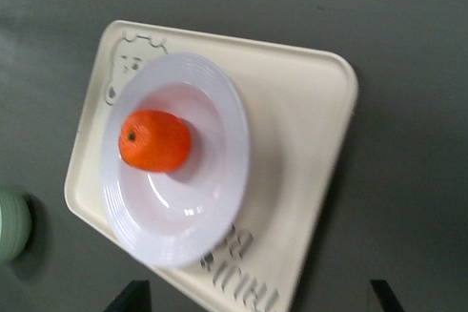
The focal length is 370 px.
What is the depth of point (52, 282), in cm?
53.5
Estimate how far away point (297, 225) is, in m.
0.329
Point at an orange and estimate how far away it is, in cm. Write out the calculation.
Position in the image: (153, 136)
Edge pixels: (118, 140), (190, 140)
Size in pixels = 190 − 118 = 72 px
Actual size ≈ 7.0 cm
Depth = focal length × actual size / size in pixels = 370 × 7.0 / 72 = 36.0 cm
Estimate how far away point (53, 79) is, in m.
0.582
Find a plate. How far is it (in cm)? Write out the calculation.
Position in the image: (169, 218)
Edge pixels: (174, 53), (174, 266)
Size in pixels = 266 − 53 = 213 px
Actual size ≈ 22.1 cm
Depth = focal length × actual size / size in pixels = 370 × 22.1 / 213 = 38.4 cm
